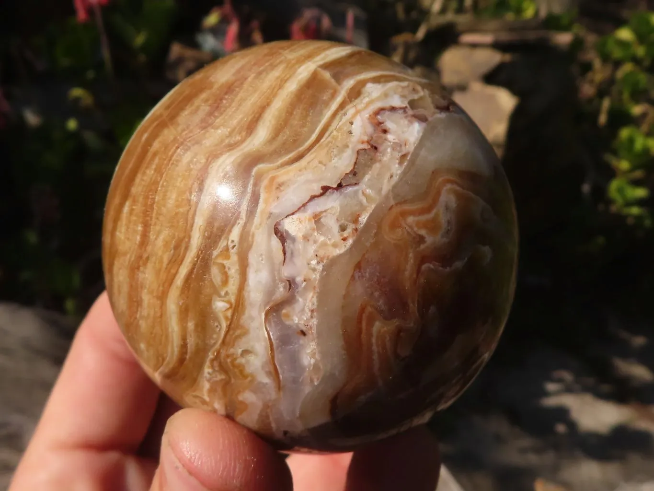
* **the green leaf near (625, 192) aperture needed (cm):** 3.1
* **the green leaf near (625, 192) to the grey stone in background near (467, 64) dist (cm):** 21.5
